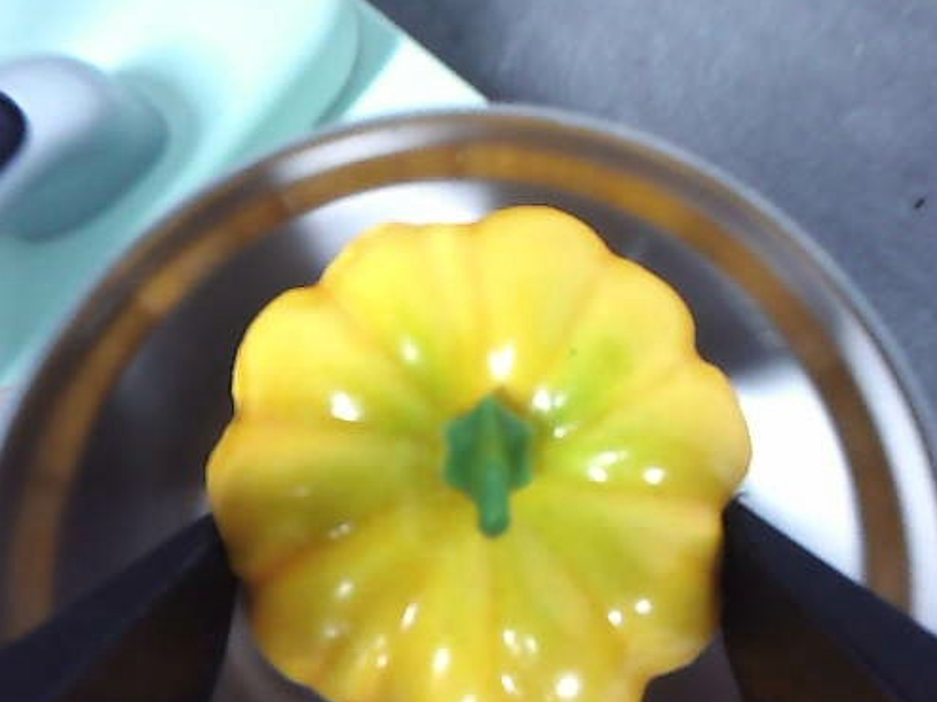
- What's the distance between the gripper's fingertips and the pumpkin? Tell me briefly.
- Around 2.8 cm to the pumpkin.
